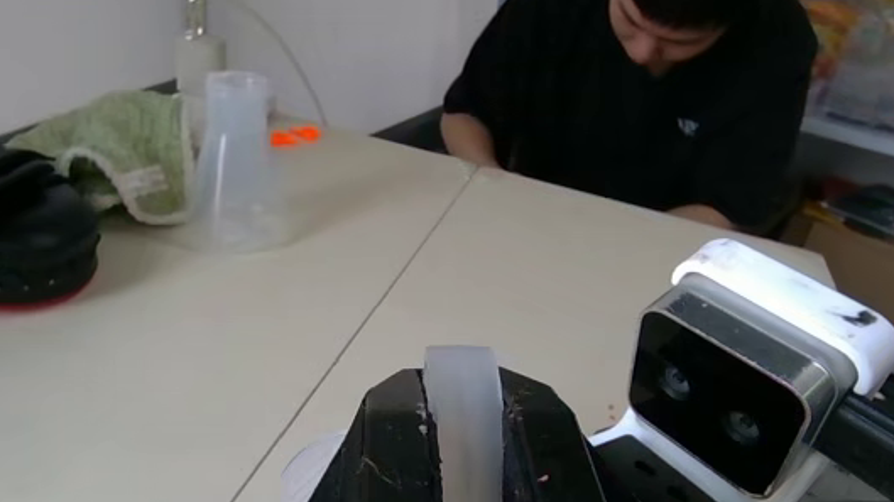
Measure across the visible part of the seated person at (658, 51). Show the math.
True size ≈ 44.2 cm
Endpoints: (497, 11), (807, 89)
Size in pixels = √((807 − 497)² + (89 − 11)²) = 320 px
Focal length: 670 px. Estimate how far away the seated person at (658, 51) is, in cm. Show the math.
Distance from the camera = focal length × true size ÷ size in pixels = 670 × 44.2 ÷ 320 = 92.5 cm
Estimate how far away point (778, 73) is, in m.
0.873
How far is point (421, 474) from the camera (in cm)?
6.9
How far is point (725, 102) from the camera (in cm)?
89.8
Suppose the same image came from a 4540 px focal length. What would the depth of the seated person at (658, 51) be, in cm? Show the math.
Distance from the camera = focal length × true size ÷ size in pixels = 4540 × 44.2 ÷ 320 = 627.1 cm
